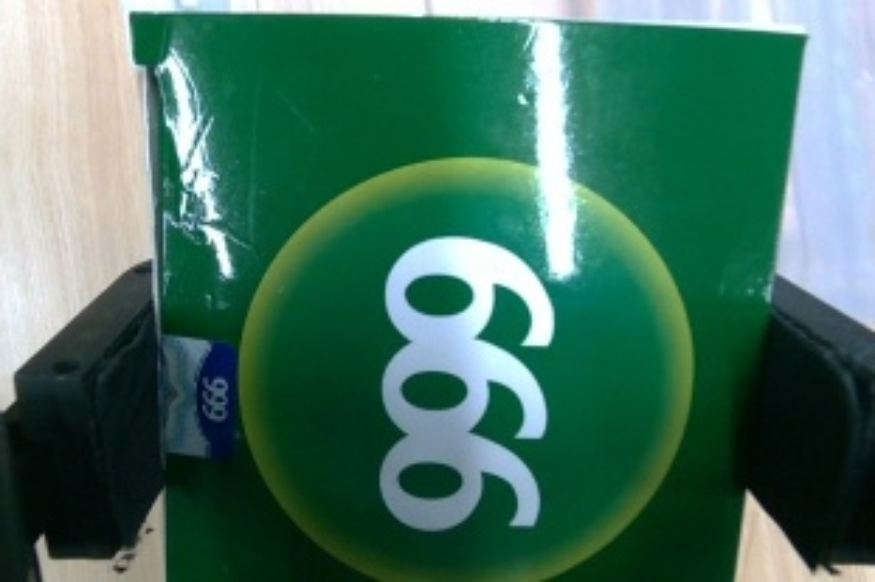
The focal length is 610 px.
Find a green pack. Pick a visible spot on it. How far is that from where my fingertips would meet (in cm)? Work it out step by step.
Where the fingertips would meet: at (432, 280), depth: about 11.2 cm
Green pack: at (471, 195), depth: about 7.0 cm
Forward = object depth - fingertip depth = 7.0 - 11.2 = -4.2 cm
Right of the fingertips: about 0.1 cm
Down from the fingertips: about -1.2 cm
Total distance = sqrt(forward^2 + right^2 + down^2) = sqrt((-4.2)^2 + 0.1^2 + (-1.2)^2) = 4.4 cm
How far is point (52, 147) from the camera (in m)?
0.270
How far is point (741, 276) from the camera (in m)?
0.072
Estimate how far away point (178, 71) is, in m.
0.069
